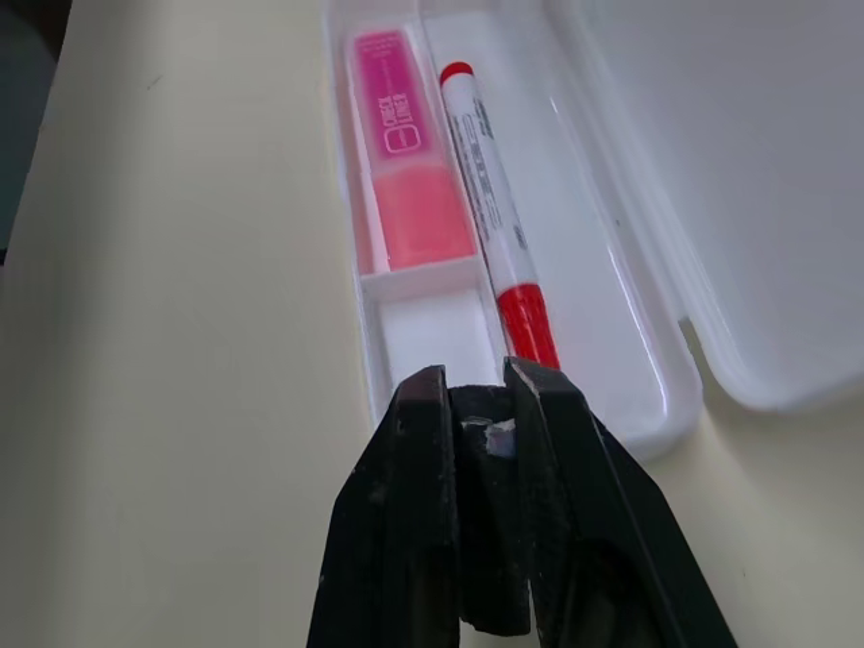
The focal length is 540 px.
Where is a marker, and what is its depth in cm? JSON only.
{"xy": [483, 182], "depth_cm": 17.5}
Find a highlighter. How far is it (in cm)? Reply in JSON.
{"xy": [401, 174], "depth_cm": 17.4}
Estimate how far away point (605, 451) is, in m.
0.068
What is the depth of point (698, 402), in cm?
15.1
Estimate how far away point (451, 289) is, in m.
0.164
